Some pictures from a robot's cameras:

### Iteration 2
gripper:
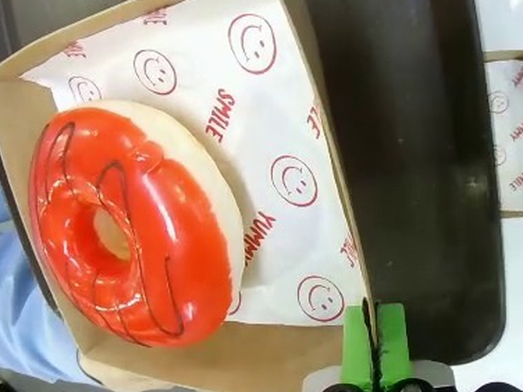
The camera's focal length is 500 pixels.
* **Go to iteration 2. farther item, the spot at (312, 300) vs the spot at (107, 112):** The spot at (312, 300).
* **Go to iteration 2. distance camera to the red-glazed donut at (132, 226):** 14.7 cm.

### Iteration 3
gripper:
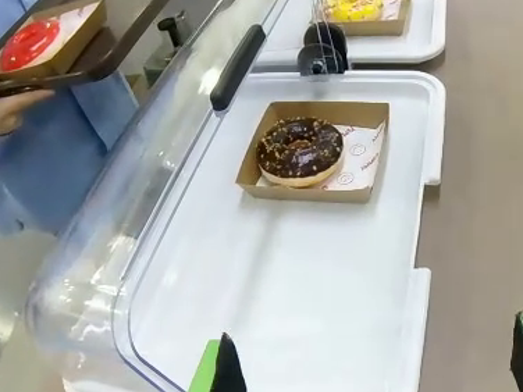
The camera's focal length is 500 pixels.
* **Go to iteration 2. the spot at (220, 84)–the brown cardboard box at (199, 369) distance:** 10.8 cm.
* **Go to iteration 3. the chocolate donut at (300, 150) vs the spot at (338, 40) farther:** The spot at (338, 40).
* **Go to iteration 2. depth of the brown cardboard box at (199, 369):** 18.9 cm.
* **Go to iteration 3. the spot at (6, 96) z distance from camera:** 55.2 cm.
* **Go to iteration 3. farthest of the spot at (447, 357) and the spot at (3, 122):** The spot at (3, 122).
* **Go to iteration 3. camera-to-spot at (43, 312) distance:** 29.8 cm.
